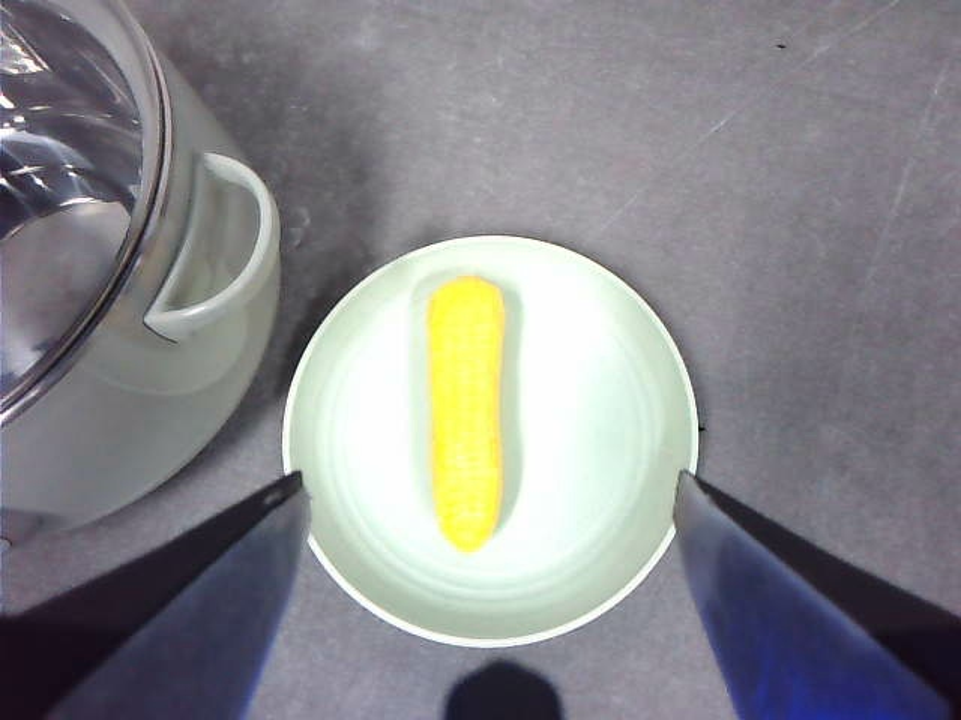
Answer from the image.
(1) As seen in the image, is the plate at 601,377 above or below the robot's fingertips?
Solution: above
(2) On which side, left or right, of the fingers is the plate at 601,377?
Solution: right
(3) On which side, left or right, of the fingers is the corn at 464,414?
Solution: left
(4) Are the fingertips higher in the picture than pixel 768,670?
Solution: yes
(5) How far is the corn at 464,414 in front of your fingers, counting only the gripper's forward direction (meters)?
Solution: 0.170m
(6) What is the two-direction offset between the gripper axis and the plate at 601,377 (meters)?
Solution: 0.058m to the right, 0.065m down
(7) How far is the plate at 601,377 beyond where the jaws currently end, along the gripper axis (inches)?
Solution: 8.3in
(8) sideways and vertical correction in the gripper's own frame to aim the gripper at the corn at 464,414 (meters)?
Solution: 0.013m to the left, 0.067m down
